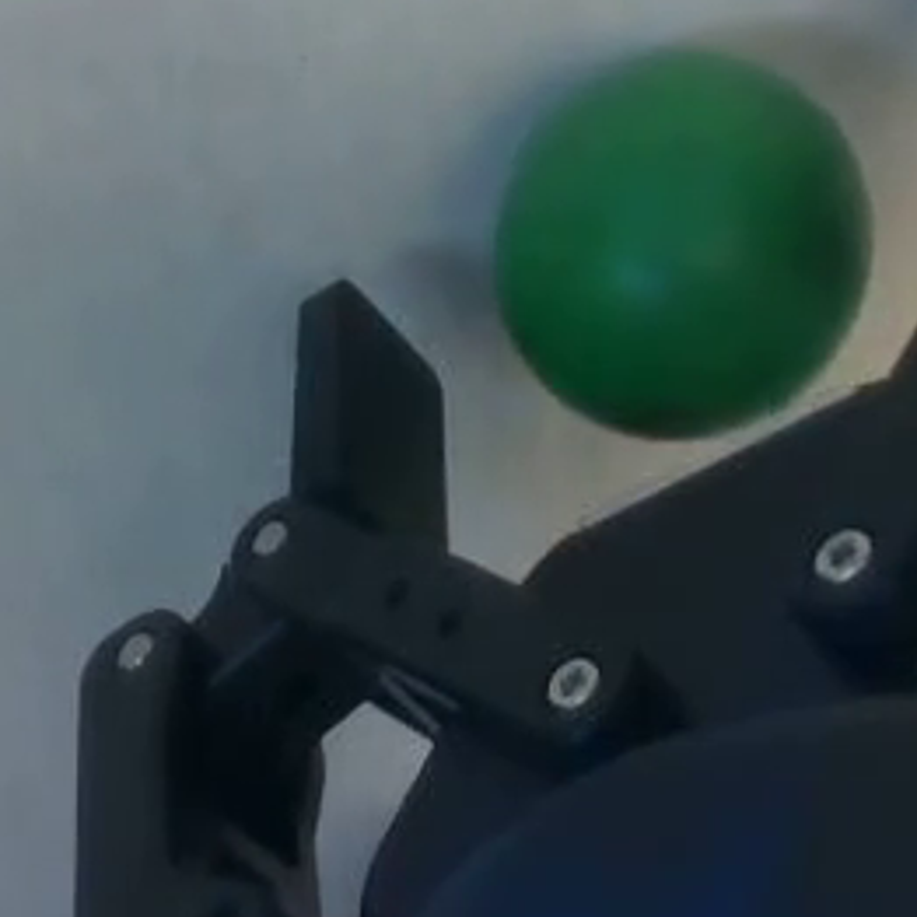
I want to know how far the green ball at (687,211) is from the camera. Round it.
~22 cm
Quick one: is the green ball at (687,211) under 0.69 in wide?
No
